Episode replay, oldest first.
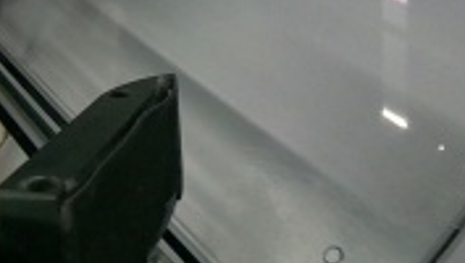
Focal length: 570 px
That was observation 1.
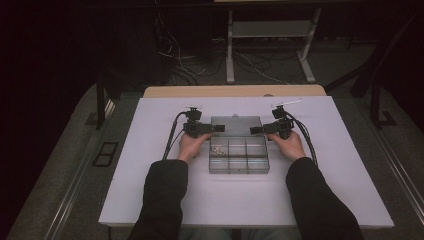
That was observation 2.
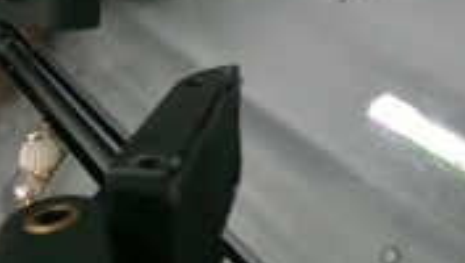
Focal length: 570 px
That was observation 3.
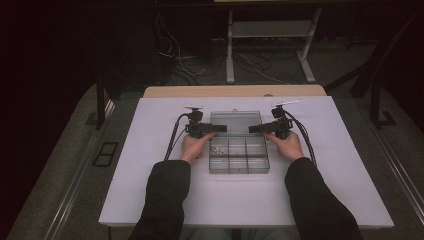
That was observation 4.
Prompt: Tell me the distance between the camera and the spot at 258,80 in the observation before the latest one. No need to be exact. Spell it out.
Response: seventeen centimetres

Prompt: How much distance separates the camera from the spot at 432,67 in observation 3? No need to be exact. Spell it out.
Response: thirteen centimetres

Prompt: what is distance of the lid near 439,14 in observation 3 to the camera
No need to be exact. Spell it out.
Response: fourteen centimetres

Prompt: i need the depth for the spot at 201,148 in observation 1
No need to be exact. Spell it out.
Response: fifteen centimetres

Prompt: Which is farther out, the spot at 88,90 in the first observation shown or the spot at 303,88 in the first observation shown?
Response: the spot at 88,90 in the first observation shown

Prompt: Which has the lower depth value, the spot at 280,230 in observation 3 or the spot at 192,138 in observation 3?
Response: the spot at 192,138 in observation 3

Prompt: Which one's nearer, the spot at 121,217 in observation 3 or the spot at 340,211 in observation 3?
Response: the spot at 121,217 in observation 3

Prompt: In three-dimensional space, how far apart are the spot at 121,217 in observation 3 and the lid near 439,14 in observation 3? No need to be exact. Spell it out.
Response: ten centimetres

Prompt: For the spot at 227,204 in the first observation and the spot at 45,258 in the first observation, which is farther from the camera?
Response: the spot at 227,204 in the first observation

